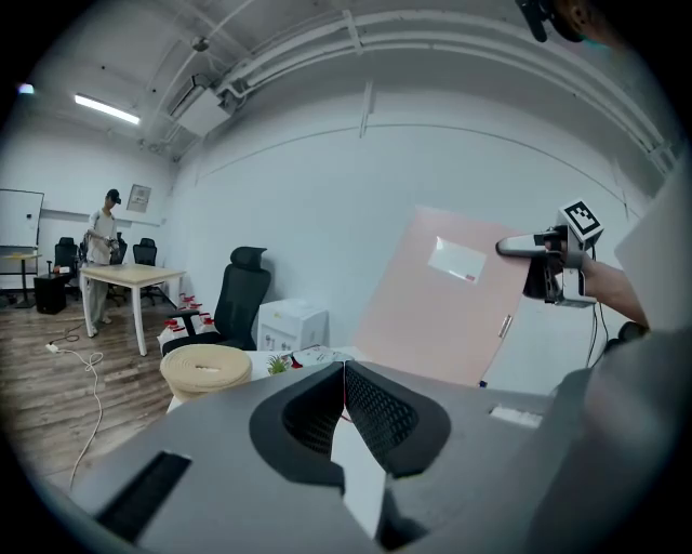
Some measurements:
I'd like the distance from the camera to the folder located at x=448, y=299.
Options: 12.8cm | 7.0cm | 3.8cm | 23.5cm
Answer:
23.5cm
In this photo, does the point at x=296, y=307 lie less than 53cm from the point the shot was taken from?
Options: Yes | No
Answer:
No
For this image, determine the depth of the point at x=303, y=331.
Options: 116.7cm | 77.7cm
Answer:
77.7cm
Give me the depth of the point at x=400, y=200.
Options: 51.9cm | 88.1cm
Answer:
88.1cm
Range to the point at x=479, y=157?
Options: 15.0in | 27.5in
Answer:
27.5in
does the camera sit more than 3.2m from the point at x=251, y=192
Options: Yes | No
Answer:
No
